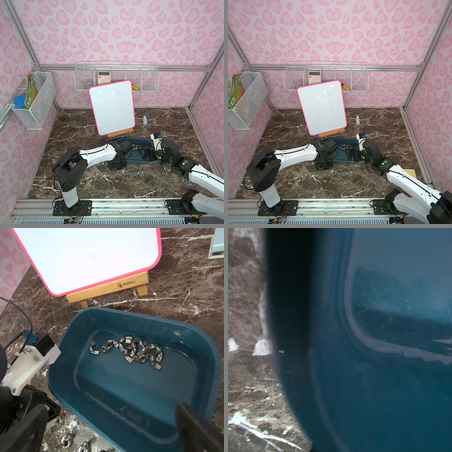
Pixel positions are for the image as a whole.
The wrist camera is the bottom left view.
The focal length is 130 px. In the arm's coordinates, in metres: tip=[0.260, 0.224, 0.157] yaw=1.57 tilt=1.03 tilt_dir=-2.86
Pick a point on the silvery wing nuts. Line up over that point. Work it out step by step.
Silvery wing nuts: pixel (138, 351)
Where the gripper would land: (147, 414)
Gap right in the image ~ -0.004 m
Gap up in the image ~ 0.098 m
Image right, in the arm's axes = (cos(yaw), sin(yaw)) = (cos(1.57), sin(1.57)) = (0.001, 1.000)
Image up, in the arm's axes = (-sin(yaw), cos(yaw)) = (-1.000, 0.001)
Move = gap right * image right + gap up * image up = -0.004 * (0.001, 1.000) + 0.098 * (-1.000, 0.001) = (-0.098, -0.004) m
Goal = tip + move = (0.260, 0.224) + (-0.098, -0.004) = (0.162, 0.220) m
Distance to move = sqrt((-0.098)**2 + (-0.004)**2) = 0.098 m
Lined up to begin with (within 0.02 m)? 0.098 >= 0.02, so no
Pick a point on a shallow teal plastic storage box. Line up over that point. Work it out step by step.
Shallow teal plastic storage box: pixel (216, 361)
Where the gripper would land: (147, 414)
Gap right in the image ~ 0.093 m
Gap up in the image ~ 0.047 m
Image right, in the arm's axes = (cos(yaw), sin(yaw)) = (cos(1.57), sin(1.57)) = (0.001, 1.000)
Image up, in the arm's axes = (-sin(yaw), cos(yaw)) = (-1.000, 0.001)
Move = gap right * image right + gap up * image up = 0.093 * (0.001, 1.000) + 0.047 * (-1.000, 0.001) = (-0.047, 0.093) m
Goal = tip + move = (0.260, 0.224) + (-0.047, 0.093) = (0.213, 0.317) m
Distance to move = sqrt((-0.047)**2 + 0.093**2) = 0.104 m
Lined up to begin with (within 0.02 m)? 0.104 >= 0.02, so no
